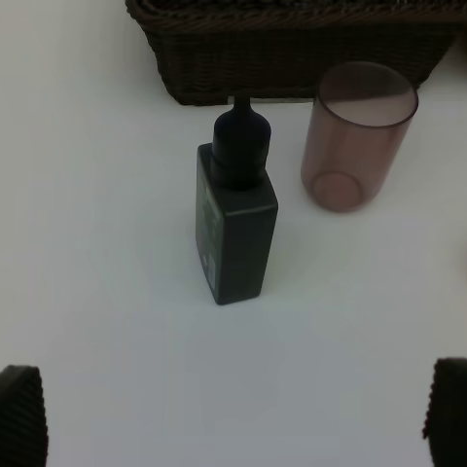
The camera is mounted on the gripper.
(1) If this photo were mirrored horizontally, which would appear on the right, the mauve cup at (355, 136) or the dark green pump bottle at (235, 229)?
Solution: The dark green pump bottle
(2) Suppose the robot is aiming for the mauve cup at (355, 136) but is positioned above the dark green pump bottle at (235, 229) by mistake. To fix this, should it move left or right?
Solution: Right
